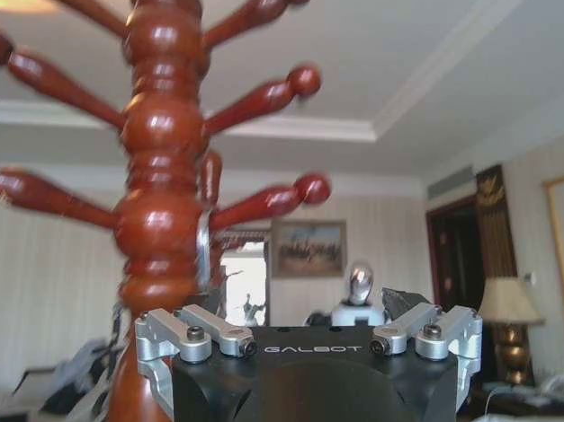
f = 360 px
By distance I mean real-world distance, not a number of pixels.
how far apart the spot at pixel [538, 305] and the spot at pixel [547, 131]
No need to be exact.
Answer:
1.3 m
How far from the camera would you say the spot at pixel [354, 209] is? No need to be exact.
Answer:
3.9 m
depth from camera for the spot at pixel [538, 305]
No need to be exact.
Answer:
2.6 m
